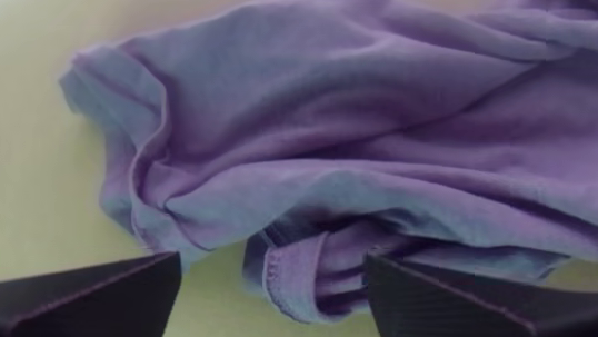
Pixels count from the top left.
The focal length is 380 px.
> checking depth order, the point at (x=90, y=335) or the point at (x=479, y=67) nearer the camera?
The point at (x=90, y=335)
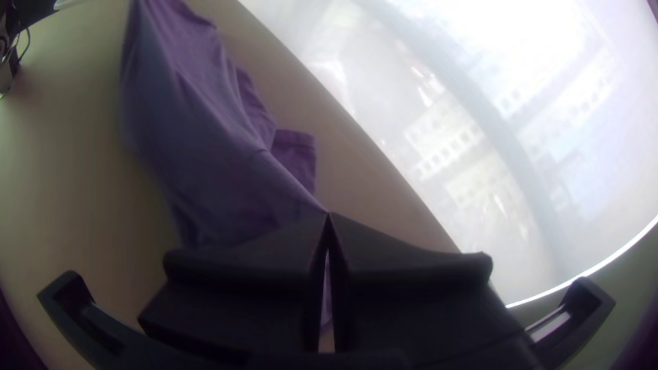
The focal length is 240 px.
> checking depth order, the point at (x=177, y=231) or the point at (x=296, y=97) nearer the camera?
The point at (x=177, y=231)
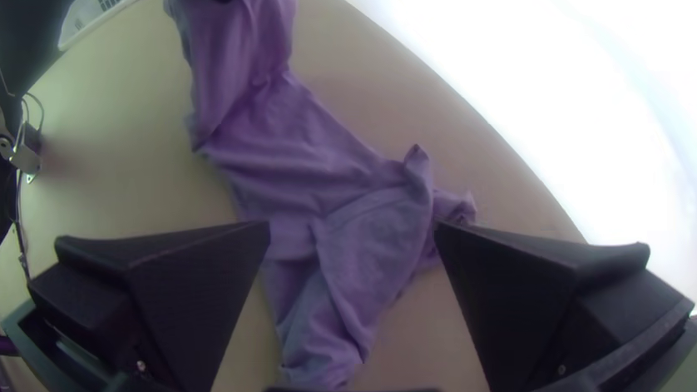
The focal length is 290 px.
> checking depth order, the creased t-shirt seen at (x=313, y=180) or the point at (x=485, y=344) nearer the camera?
The point at (x=485, y=344)
